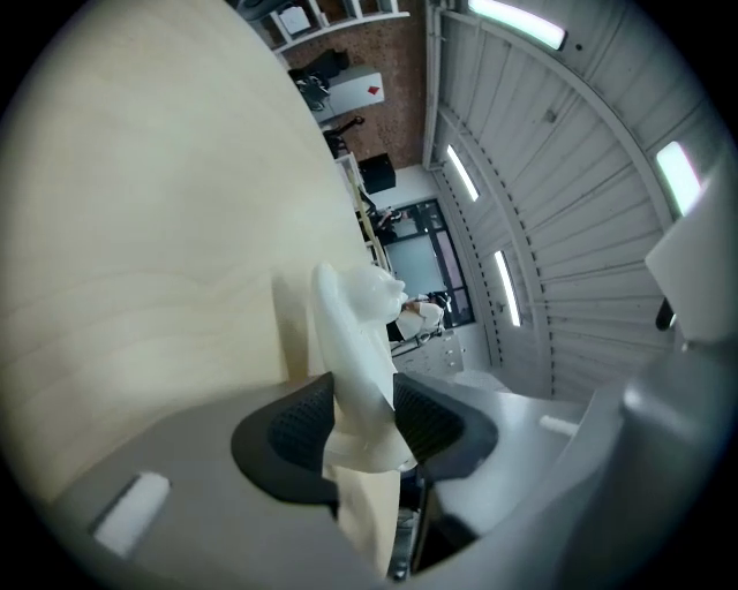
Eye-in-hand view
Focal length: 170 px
How far back from the lens is pixel (450,280), in centimetres?
I'd say 432 cm.

How much distance separates the camera from pixel (487,172), in centimetres?
That's 213 cm.

Along the camera's depth axis, how much farther is pixel (504,337) than pixel (513,219), in centimetres?
It's 131 cm farther away.

Please compare pixel (443,201) and pixel (449,149) and say which is nearer to the camera.
Pretty sure it's pixel (449,149).

Please give distance of pixel (449,149) from pixel (504,337). Measure in centimetres.
Around 419 cm.

Need depth of pixel (367,168) from the camera. Measure in centimetres.
Estimated at 223 cm.

